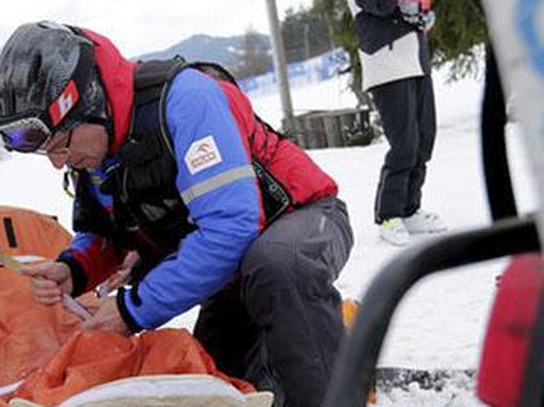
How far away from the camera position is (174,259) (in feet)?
7.84

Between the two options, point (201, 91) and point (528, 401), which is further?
point (201, 91)

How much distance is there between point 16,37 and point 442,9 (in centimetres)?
970

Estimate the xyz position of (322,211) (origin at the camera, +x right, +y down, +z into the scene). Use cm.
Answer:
(16, 3, 264)

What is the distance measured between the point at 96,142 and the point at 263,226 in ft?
1.96

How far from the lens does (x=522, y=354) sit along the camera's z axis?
90 centimetres

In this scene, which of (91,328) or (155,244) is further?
(155,244)

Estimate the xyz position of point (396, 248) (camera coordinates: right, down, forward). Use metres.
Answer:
(0.75, 0.28, 5.09)

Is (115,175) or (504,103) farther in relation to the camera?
(115,175)

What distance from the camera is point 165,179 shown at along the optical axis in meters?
2.57

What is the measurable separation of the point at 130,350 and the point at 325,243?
66 centimetres

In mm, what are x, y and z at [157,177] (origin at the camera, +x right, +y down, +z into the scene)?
(-367, -84, 2568)

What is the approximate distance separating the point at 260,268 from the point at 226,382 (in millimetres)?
366

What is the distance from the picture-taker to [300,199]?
107 inches

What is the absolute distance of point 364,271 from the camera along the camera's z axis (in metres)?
4.67

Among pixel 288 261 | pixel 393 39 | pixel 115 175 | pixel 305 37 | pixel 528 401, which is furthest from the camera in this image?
pixel 305 37

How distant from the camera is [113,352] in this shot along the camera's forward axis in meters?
2.22

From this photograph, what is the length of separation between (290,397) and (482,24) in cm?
1003

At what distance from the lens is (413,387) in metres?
2.92

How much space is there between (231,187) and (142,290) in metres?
0.41

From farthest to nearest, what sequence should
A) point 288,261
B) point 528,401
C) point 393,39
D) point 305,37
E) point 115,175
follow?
point 305,37 > point 393,39 > point 115,175 > point 288,261 > point 528,401

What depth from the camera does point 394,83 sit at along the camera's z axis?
521 cm

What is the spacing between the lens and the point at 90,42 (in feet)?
8.30
